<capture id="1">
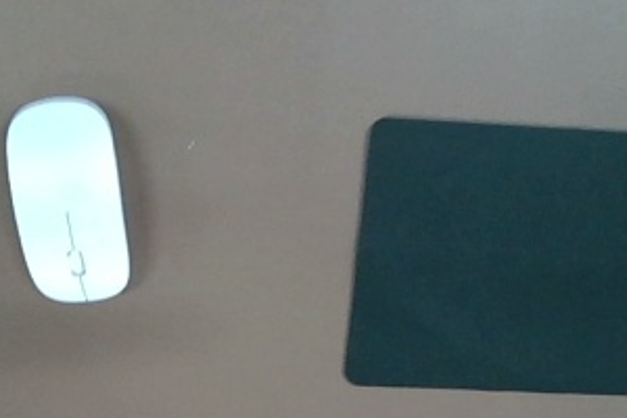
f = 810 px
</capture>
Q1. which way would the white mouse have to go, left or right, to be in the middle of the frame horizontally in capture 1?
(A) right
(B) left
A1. A

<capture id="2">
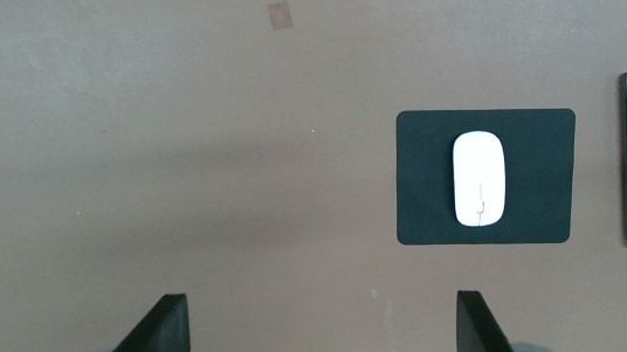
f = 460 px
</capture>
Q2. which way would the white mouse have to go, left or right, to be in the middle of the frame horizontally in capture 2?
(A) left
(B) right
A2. A

